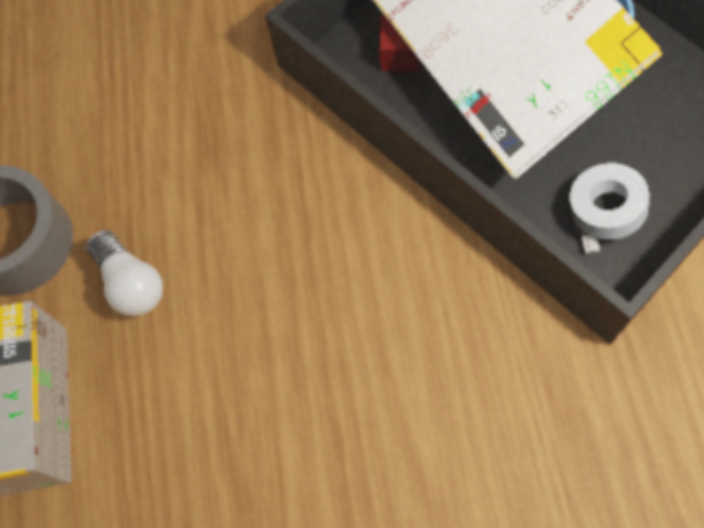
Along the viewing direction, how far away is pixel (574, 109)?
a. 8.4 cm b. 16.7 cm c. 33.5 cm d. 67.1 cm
d
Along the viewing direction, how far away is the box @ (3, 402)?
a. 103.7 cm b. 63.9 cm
b
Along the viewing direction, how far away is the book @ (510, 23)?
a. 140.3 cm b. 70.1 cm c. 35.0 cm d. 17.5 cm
b
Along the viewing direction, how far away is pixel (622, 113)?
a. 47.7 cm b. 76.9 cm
b
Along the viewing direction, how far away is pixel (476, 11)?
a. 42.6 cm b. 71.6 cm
b
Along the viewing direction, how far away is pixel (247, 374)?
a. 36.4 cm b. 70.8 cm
b
